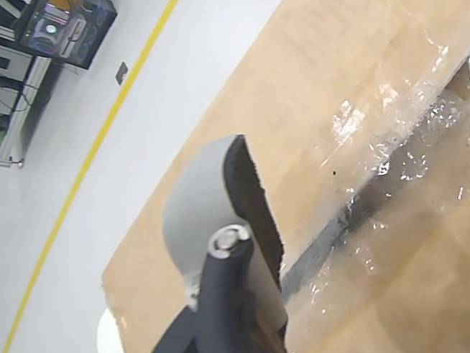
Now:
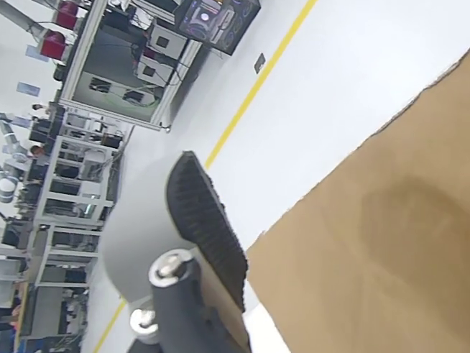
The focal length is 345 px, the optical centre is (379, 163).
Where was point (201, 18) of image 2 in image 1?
[47, 30]
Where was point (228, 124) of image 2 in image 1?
[93, 144]
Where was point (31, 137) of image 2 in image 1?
out of view
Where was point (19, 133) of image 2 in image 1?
out of view
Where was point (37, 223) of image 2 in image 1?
out of view
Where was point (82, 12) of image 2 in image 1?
out of view
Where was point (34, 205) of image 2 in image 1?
out of view
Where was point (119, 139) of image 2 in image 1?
out of view
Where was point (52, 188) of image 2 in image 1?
out of view
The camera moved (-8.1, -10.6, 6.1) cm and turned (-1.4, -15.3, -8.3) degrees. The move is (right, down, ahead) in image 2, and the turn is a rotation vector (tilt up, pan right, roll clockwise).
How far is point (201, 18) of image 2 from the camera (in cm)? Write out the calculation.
In image 1: (47, 30)
Lens distortion: too large to triangulate
Depth by eye ~ 237.5 cm
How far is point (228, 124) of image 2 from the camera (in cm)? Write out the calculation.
In image 1: (93, 144)
Lens distortion: too large to triangulate
Depth by eye ~ 232.8 cm
